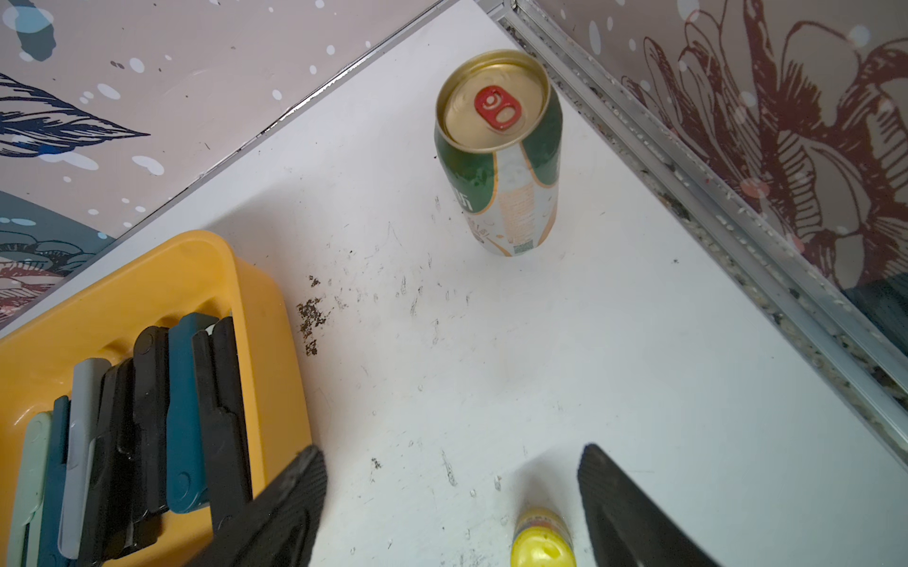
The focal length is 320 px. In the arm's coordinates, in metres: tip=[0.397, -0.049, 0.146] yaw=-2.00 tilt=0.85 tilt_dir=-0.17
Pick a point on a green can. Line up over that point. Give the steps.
Green can: at (506, 162)
Going straight down, the gripper lands at: (509, 430)
Gap right in the picture: about 0.019 m
Gap up in the picture: about 0.112 m
Picture right, in the arm's axes = (cos(yaw), sin(yaw)) = (cos(-2.00), sin(-2.00)) = (-0.416, -0.909)
Picture up, in the arm's axes = (-sin(yaw), cos(yaw)) = (0.909, -0.416)
Move = gap right * picture right + gap up * picture up = 0.019 * (-0.416, -0.909) + 0.112 * (0.909, -0.416) = (0.094, -0.064) m
Target = tip + move = (0.397, -0.049) + (0.094, -0.064) = (0.491, -0.113) m
Length of the move = sqrt(0.094^2 + (-0.064)^2) = 0.114 m
Lined up already (within 0.02 m)? 0.114 >= 0.02, so no
